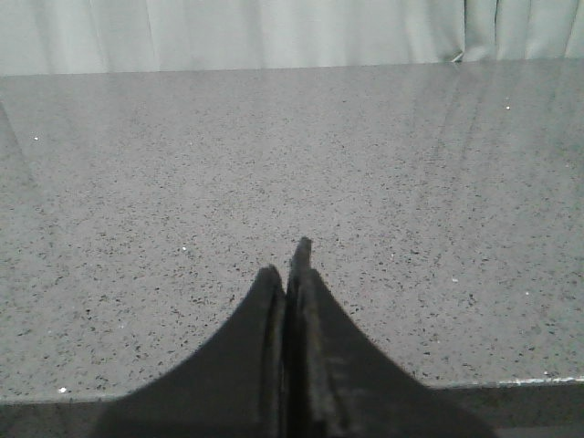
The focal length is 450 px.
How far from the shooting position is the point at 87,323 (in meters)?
0.276

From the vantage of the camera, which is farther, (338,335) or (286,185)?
(286,185)

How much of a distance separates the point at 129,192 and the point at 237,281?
170 millimetres

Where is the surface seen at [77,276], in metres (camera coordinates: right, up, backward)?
(-0.151, -0.054, -0.315)

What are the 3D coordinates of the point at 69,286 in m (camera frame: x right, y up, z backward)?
(-0.152, -0.059, -0.307)

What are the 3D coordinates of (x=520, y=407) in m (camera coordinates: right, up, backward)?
(0.120, -0.110, -0.238)

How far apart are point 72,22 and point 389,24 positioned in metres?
0.524

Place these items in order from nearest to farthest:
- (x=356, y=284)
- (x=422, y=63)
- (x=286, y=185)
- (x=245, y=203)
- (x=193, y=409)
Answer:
(x=193, y=409)
(x=356, y=284)
(x=245, y=203)
(x=286, y=185)
(x=422, y=63)

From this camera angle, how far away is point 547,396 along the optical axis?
23.5cm

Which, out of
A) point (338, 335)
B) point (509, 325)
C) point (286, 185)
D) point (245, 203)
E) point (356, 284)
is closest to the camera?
point (338, 335)

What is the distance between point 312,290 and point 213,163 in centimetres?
37.9

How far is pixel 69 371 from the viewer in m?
0.246

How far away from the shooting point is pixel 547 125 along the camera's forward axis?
1.723 feet

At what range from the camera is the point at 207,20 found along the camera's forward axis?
0.735 m

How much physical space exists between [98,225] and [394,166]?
27.8cm

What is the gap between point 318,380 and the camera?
6.8cm

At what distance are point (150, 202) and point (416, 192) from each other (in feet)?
0.781

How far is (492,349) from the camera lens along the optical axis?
0.250 meters

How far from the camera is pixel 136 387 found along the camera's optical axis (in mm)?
236

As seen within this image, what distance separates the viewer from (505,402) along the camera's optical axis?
0.236 m

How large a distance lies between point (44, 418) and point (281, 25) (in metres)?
0.668

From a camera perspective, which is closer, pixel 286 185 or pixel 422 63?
pixel 286 185

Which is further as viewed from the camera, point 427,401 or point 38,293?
point 38,293
